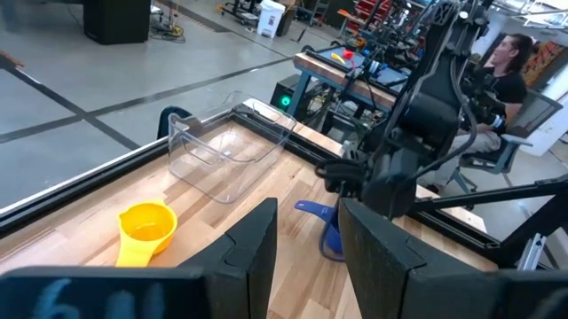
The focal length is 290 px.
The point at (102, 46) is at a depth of 285.6 centimetres.
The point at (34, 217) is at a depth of 37.4 centimetres.
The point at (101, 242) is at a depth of 38.0 centimetres.
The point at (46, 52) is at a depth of 240.1 centimetres.
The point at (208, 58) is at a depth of 359.4 centimetres.
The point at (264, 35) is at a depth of 546.1 centimetres.
